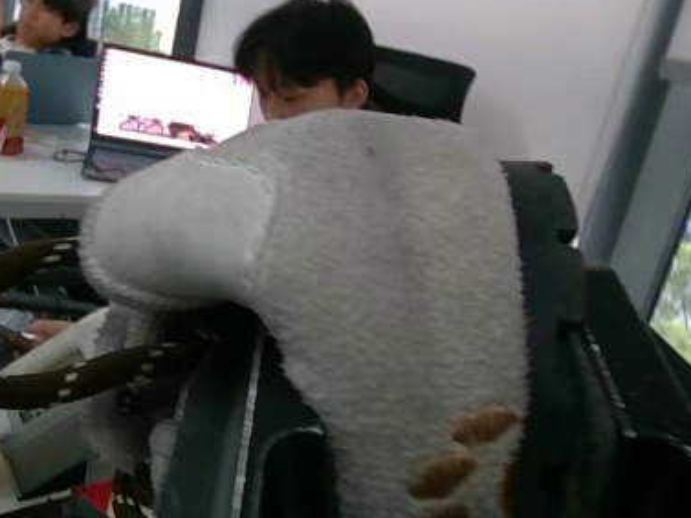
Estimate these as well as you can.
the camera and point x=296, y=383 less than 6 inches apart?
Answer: Yes
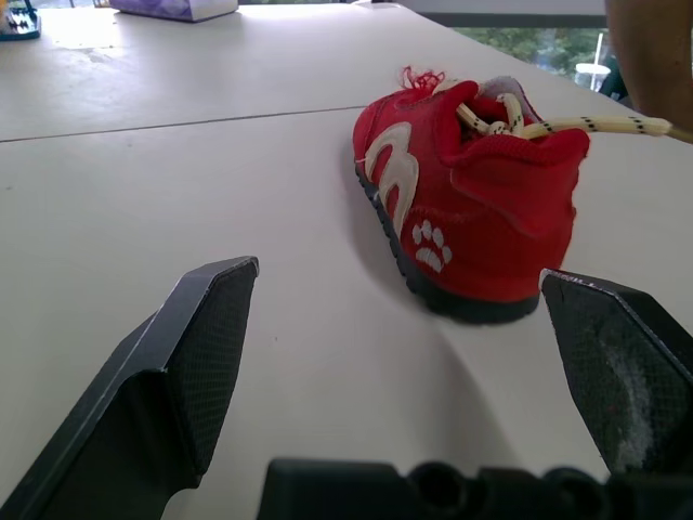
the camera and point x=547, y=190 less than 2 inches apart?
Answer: No
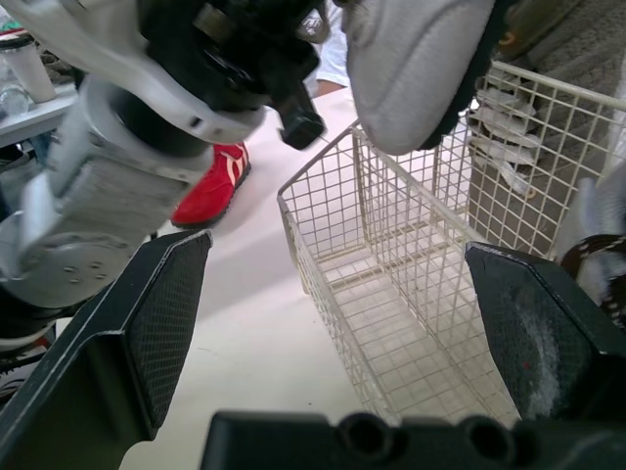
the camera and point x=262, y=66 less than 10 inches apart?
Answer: Yes
